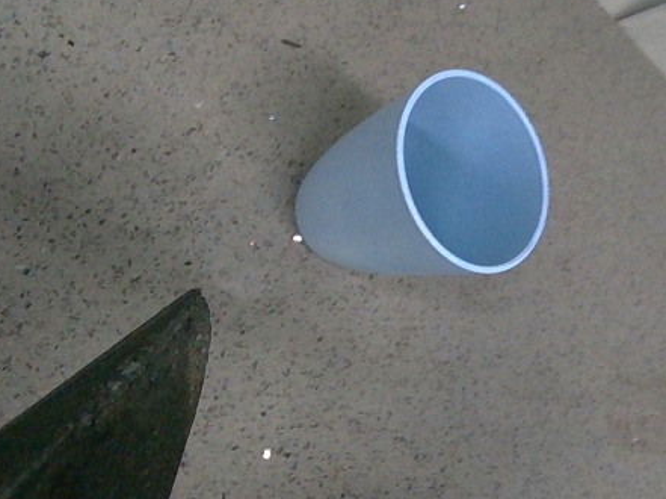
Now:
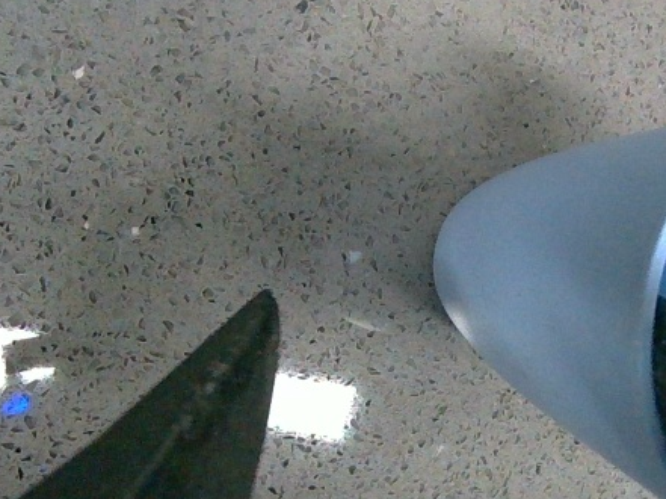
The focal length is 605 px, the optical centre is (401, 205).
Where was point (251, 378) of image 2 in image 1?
on the gripper
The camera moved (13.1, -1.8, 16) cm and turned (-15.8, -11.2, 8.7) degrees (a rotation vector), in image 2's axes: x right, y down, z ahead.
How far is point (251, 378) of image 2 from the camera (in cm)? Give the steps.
Match in image 1: it moves with the camera, so can't triangulate
Depth by eye: about 8.9 cm
